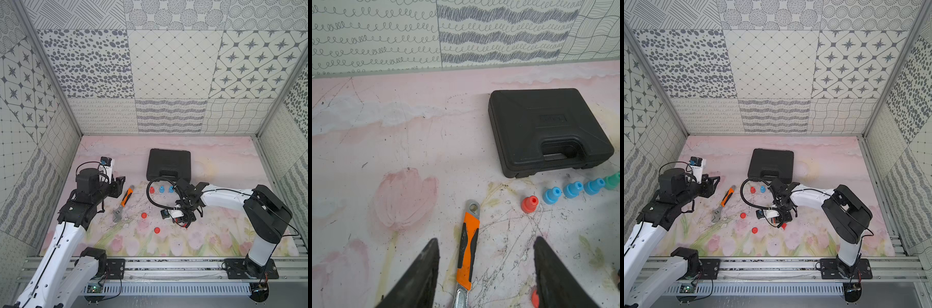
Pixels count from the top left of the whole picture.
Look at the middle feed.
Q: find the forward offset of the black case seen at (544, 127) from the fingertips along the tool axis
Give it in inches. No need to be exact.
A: 11 in
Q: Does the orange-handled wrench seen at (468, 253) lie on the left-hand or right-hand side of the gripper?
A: left
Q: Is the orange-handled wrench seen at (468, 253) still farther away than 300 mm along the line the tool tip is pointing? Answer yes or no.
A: no
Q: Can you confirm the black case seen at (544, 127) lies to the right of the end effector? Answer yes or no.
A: yes
